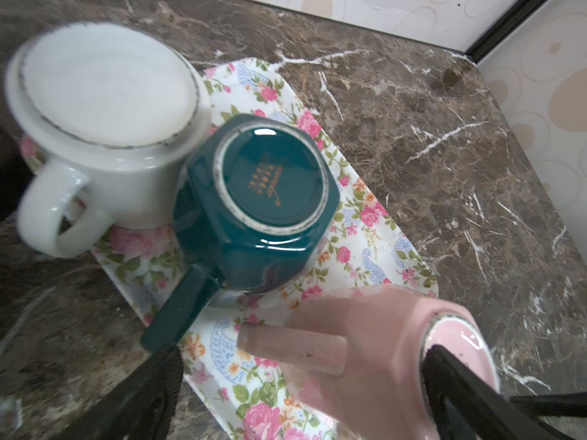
**Depth to the point at (138, 292), please. (in mm) Return JSON.**
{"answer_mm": 159}

**What's the depth to the point at (62, 285)? (in mm) Return JSON.**
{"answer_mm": 155}

**Depth comparison between the point at (445, 209) and the point at (219, 145): which is farther? Return JSON.**
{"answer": "point at (445, 209)"}

**Find the distance between the point at (219, 145) and the point at (461, 213). (in mm) Return JSON.**
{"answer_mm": 347}

**The point at (556, 346) — depth? (in mm) Return JSON.**
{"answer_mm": 312}

**the point at (461, 213) further than 100 mm from cam
Return JSON.**
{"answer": true}

**Camera distance of the point at (451, 161)? (in mm) Return JSON.**
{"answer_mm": 359}

